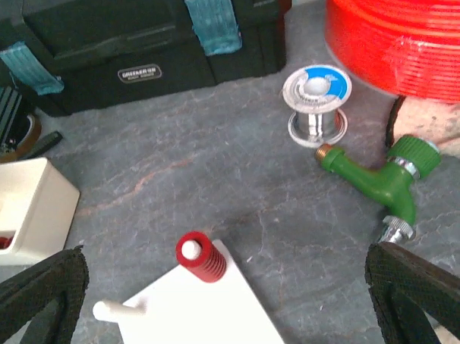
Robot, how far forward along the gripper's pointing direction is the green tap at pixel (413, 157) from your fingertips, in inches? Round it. 6 in
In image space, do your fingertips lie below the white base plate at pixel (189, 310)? no
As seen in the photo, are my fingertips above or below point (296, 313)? above
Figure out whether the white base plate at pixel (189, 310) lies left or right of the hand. left
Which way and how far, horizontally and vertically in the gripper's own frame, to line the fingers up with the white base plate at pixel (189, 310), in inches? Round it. left by 1 in; down by 6 in
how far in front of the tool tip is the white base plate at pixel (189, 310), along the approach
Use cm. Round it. 10 cm
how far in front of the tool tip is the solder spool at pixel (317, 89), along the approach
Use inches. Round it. 9 in
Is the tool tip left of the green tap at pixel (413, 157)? yes
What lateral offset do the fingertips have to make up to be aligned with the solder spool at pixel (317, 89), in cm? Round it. right by 10 cm
